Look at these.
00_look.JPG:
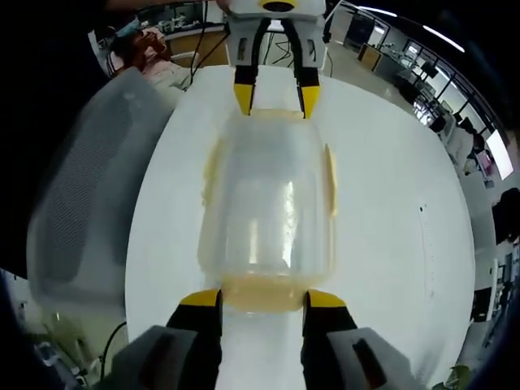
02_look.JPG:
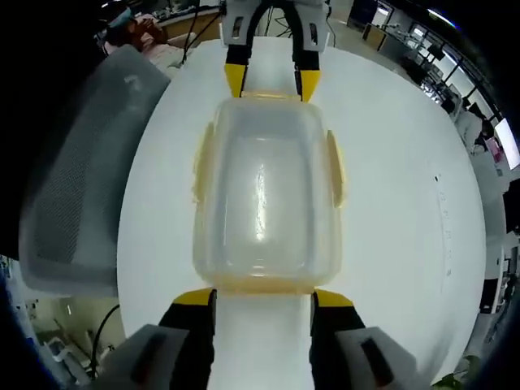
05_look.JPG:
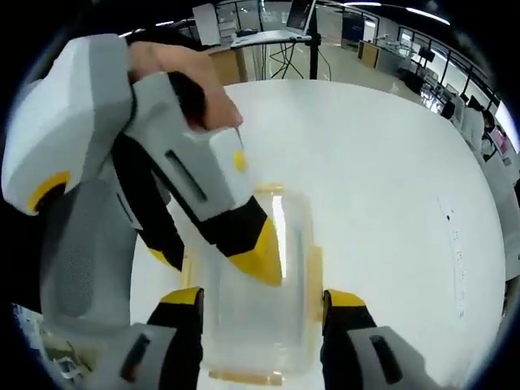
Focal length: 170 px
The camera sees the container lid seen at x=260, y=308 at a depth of 6.9 inches.
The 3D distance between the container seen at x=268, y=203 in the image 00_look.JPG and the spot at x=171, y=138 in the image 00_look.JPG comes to 9.4 inches.
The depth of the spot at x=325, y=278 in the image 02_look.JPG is 6.9 inches.
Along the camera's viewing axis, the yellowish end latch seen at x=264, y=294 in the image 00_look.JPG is 4.5 inches out.
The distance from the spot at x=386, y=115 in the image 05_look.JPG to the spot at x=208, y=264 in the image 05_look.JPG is 21.0 inches.
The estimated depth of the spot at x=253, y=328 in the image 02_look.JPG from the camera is 6.3 inches.
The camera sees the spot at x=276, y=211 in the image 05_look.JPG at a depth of 9.0 inches.
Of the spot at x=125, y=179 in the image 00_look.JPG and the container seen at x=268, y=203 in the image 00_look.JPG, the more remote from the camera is the spot at x=125, y=179 in the image 00_look.JPG.
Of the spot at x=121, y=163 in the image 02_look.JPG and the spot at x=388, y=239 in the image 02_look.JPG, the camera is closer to the spot at x=388, y=239 in the image 02_look.JPG.
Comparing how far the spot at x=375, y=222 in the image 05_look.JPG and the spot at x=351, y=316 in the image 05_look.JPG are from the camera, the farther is the spot at x=375, y=222 in the image 05_look.JPG.
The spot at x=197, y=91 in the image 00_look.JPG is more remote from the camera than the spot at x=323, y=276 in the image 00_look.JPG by 5.1 inches.
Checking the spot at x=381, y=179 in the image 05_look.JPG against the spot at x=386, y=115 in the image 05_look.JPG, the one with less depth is the spot at x=381, y=179 in the image 05_look.JPG.
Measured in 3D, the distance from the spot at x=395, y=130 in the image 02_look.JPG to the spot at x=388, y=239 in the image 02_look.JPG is 9.3 inches.
